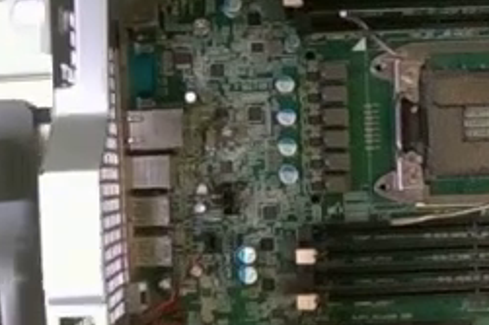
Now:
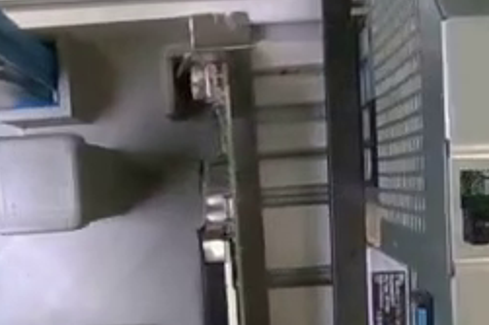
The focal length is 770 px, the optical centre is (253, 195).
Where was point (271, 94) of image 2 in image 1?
hidden
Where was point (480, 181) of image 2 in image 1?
out of view
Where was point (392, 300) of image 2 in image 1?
out of view
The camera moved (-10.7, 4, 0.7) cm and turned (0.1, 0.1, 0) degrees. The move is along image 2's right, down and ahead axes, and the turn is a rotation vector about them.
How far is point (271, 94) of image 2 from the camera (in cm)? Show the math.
In image 1: hidden, so can't triangulate
Depth by eye ≈ 37.3 cm
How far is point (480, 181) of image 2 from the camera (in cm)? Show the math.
In image 1: out of view, so can't triangulate
Depth by eye ≈ 20.1 cm
